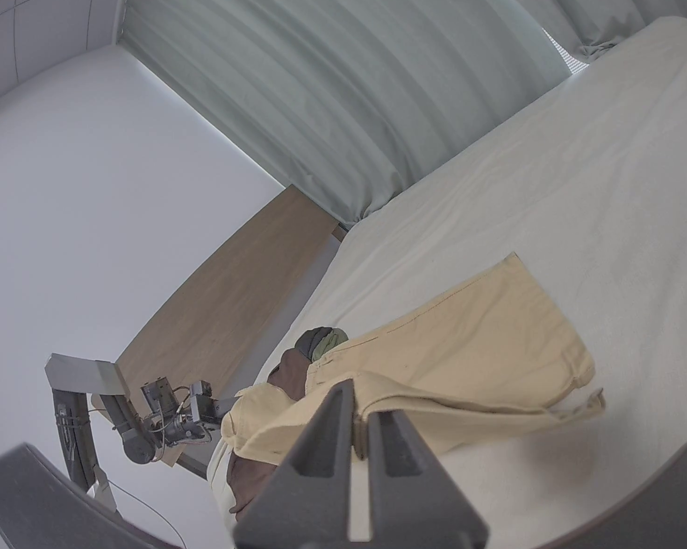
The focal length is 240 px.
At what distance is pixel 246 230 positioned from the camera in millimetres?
1187

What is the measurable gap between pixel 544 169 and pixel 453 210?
26.5cm

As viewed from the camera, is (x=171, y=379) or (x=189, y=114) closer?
(x=171, y=379)

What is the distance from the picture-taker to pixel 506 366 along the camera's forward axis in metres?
0.235

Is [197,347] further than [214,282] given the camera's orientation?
No

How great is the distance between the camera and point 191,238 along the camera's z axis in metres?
1.051

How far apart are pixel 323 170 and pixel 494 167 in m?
0.975

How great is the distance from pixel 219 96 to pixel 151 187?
0.693m

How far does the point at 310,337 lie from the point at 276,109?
1.202 meters

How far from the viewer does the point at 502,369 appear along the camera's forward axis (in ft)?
0.776

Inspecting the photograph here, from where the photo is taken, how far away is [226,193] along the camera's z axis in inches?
48.65

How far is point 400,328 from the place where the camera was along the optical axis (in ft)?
1.493

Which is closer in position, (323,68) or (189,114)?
(323,68)

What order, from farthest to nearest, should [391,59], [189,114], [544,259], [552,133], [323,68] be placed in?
[189,114], [323,68], [391,59], [552,133], [544,259]

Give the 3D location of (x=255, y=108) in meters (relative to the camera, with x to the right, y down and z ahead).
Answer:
(-0.514, -0.931, 1.148)

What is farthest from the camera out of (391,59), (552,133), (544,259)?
(391,59)

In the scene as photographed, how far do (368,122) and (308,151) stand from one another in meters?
0.402

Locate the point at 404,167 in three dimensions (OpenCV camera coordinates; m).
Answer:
(0.305, -0.536, 1.125)

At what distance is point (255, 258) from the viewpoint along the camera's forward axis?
45.68 inches

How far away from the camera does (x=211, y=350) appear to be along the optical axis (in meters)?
0.907

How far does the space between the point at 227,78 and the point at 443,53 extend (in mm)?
1155

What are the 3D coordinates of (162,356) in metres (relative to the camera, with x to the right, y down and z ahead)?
(-0.702, 0.328, 0.798)

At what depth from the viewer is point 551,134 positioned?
42.8 centimetres
